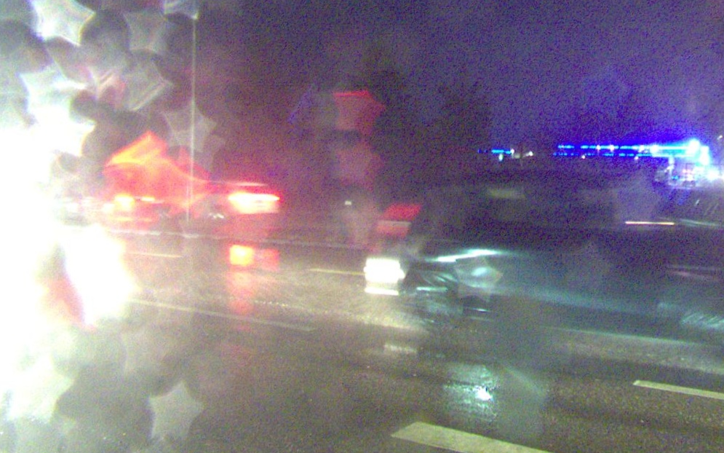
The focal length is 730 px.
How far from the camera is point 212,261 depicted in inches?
945

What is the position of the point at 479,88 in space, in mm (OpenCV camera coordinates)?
(6752, -7710, 41015)

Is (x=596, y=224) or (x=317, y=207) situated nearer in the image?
(x=596, y=224)

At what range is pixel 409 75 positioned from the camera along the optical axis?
143 feet

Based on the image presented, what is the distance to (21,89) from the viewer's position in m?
64.2

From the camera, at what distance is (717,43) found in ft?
99.7

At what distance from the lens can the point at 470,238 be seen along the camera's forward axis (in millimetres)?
6207

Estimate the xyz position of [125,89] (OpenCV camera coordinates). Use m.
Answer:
(-17.50, -9.90, 53.99)

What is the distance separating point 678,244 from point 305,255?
9.03 metres

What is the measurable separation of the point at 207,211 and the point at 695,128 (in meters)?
21.9

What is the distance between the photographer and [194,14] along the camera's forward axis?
64.3 ft

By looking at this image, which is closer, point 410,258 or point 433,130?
point 410,258

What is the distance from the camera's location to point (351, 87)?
45.1m

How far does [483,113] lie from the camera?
1616 inches

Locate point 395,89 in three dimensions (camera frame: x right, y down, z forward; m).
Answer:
(1.95, -7.87, 42.31)

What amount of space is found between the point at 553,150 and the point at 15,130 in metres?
45.6

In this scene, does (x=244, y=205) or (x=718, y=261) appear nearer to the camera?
(x=718, y=261)

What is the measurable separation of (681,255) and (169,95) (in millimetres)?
56445

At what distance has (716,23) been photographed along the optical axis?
3016 cm

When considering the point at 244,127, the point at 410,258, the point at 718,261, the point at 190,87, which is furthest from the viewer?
the point at 244,127

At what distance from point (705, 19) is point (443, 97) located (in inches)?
597

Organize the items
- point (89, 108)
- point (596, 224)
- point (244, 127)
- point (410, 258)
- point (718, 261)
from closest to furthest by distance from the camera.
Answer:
point (718, 261)
point (596, 224)
point (410, 258)
point (244, 127)
point (89, 108)

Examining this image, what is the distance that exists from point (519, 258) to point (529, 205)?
1225 mm
